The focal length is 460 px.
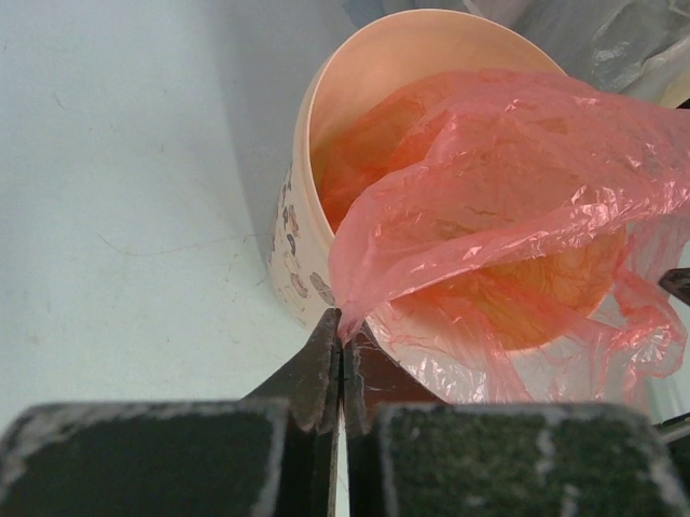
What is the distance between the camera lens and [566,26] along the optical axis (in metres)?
0.42

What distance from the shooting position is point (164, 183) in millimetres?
474

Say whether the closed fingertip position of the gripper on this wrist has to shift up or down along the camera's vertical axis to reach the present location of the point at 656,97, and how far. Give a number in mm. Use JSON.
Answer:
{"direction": "up", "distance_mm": 165}

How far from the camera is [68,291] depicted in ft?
1.39

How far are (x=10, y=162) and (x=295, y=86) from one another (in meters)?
0.30

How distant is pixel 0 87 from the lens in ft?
1.47

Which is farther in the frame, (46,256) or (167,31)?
(167,31)

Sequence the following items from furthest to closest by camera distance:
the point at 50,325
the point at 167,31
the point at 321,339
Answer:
1. the point at 167,31
2. the point at 50,325
3. the point at 321,339

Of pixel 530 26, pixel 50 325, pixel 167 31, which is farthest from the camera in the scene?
pixel 167 31

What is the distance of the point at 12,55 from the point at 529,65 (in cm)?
48.4

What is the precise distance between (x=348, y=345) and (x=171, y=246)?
39.4 centimetres

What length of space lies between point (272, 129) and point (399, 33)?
0.24 m

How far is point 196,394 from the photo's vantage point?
0.44 meters

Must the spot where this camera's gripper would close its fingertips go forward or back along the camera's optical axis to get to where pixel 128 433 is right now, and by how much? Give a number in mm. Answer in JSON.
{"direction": "back", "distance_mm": 117}

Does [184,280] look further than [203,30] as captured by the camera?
No

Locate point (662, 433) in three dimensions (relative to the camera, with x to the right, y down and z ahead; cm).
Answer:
(40.5, 22.4, 58.1)

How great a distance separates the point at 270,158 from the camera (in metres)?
0.52

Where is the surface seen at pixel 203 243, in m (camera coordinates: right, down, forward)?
(-0.144, -0.015, 0.471)

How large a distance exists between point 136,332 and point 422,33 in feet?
1.16

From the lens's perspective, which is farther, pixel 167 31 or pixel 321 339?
pixel 167 31

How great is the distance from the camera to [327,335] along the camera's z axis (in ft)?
0.37

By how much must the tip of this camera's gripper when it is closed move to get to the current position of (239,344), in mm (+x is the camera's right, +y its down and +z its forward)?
(-104, 67, 310)

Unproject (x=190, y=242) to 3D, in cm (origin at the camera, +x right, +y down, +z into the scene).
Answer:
(-15.6, -1.6, 46.8)

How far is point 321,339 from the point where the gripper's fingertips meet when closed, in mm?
40

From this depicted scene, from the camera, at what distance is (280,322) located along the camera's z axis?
477mm

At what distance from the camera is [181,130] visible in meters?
0.49

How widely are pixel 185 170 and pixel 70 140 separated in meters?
0.11
